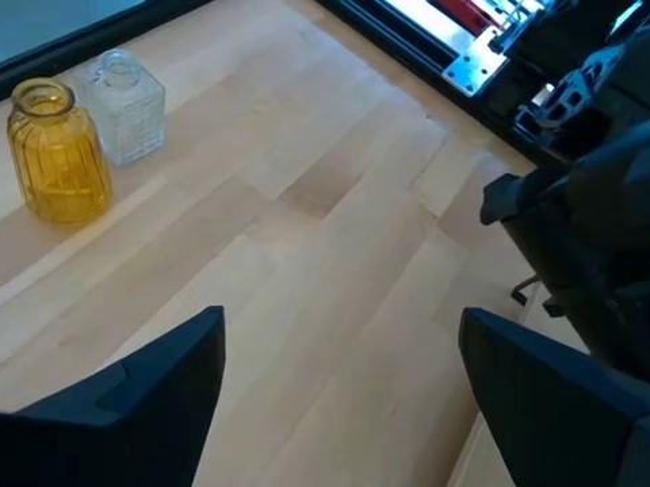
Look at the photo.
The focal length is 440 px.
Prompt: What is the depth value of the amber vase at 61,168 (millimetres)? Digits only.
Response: 310

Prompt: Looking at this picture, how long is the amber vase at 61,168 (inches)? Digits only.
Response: 4.5

